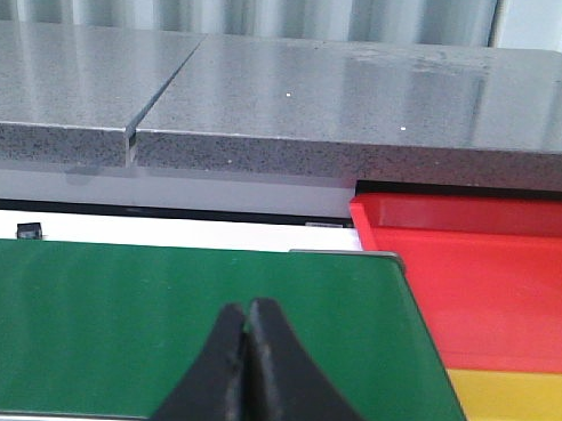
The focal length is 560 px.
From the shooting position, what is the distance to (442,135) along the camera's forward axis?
55.7 centimetres

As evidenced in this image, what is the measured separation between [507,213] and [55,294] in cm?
42.9

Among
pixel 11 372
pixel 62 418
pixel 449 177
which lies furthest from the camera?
pixel 449 177

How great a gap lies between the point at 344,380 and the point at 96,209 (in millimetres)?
371

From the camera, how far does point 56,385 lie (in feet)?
0.85

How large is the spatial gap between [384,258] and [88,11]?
806 millimetres

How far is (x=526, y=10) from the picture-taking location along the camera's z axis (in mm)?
967

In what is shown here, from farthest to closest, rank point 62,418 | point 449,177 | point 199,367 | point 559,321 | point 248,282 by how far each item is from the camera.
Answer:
point 449,177 → point 559,321 → point 248,282 → point 62,418 → point 199,367

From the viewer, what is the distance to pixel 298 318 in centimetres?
31.7

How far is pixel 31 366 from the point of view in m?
0.27

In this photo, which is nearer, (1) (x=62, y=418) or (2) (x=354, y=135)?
(1) (x=62, y=418)

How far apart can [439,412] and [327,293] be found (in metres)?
0.10

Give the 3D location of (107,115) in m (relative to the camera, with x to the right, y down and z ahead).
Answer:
(-0.169, -0.093, 0.540)

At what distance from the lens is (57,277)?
333mm

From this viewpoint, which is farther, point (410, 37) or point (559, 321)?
point (410, 37)

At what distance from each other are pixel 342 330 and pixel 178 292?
97 mm

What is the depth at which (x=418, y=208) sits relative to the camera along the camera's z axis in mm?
560

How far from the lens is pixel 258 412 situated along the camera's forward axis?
0.09 m

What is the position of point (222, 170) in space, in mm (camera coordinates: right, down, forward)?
(-56, -38, 536)

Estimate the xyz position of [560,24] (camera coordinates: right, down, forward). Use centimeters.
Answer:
(46.8, -31.4, 97.6)

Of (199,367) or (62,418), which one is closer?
(199,367)

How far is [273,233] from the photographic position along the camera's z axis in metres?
0.55

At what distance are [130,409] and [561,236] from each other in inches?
18.72
